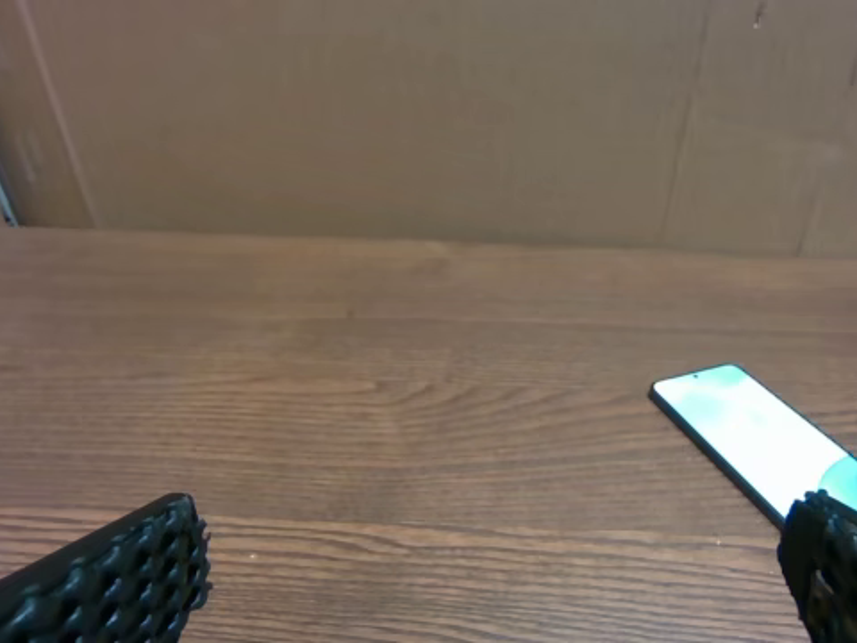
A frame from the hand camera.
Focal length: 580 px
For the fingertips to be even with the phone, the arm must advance 20.3 centimetres.
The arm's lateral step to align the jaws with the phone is 17.0 centimetres right.
